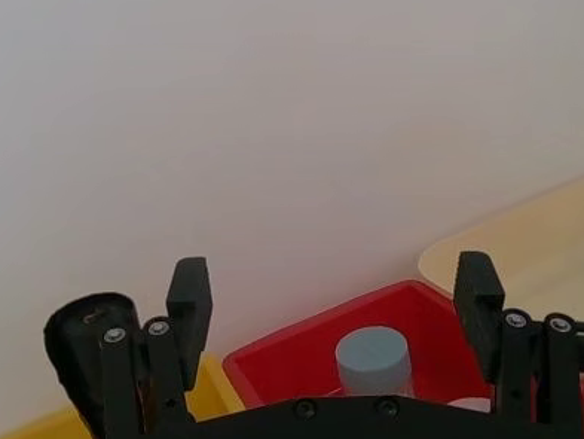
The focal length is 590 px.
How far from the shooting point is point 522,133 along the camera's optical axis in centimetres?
57.6

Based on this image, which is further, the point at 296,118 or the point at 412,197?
the point at 412,197

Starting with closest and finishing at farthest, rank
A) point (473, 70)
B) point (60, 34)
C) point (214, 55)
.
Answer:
1. point (60, 34)
2. point (214, 55)
3. point (473, 70)

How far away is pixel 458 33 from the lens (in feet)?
1.682

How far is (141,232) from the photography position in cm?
44.1

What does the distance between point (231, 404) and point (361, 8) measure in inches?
12.54

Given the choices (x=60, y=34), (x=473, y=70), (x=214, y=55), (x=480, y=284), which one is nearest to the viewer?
(x=480, y=284)

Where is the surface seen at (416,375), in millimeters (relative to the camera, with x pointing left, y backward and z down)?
(-105, -492, 131)

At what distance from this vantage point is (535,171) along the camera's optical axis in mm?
598

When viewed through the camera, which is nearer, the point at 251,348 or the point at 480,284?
the point at 480,284

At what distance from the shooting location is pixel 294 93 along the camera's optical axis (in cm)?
46.2

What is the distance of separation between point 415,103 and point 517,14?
139 mm

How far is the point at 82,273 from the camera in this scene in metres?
0.431

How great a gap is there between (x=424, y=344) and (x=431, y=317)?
0.033 metres

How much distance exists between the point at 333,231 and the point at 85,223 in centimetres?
20.4

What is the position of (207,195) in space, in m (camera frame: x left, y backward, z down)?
(0.065, -0.454, -0.019)

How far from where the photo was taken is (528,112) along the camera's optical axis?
57.3 centimetres

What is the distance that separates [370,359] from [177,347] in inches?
10.39

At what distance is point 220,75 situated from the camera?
1.421 ft

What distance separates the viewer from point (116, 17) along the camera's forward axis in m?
0.393

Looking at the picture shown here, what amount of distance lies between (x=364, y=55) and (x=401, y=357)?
24.5 cm

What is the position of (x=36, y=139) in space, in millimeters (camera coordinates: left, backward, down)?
(170, -392, -54)

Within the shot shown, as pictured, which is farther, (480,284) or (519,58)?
(519,58)
